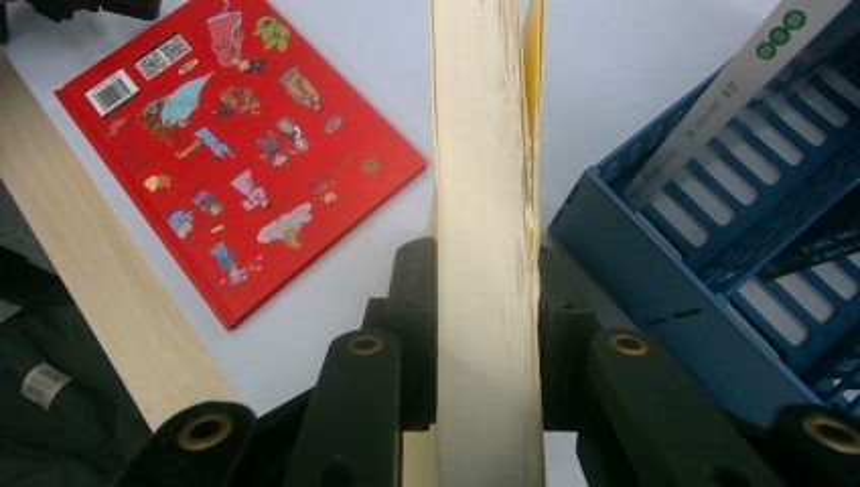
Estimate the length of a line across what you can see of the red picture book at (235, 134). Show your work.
True size ≈ 17.3 cm
Endpoints: (143, 212), (325, 59)
Size in the image = sqrt((325 - 143)^2 + (212 - 59)^2) = 238 px
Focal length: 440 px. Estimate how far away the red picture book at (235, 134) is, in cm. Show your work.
Depth = focal length * true size / size in the image = 440 * 17.3 / 238 = 32.0 cm
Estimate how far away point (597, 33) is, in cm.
34.6
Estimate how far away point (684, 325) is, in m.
0.229
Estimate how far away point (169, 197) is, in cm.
31.1
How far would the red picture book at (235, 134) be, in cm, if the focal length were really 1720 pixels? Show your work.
Depth = focal length * true size / size in the image = 1720 * 17.3 / 238 = 125.0 cm
